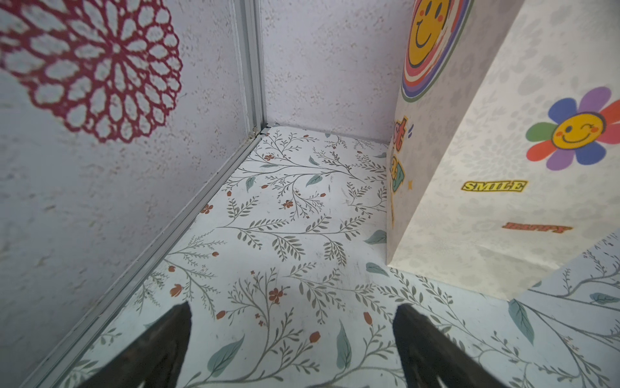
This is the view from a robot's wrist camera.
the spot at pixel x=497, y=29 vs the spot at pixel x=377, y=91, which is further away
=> spot at pixel x=377, y=91
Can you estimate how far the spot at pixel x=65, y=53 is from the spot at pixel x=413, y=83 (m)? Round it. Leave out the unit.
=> 0.30
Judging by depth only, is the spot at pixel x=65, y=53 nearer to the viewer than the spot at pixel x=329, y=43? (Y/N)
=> Y
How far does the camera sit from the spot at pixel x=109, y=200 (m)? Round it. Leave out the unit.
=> 0.24
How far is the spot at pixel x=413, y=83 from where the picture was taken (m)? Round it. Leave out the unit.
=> 0.20
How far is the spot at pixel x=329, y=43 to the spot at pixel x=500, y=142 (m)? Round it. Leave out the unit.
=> 0.33
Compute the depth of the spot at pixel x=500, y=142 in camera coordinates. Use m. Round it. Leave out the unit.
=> 0.13
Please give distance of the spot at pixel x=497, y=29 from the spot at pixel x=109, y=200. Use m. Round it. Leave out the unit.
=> 0.34
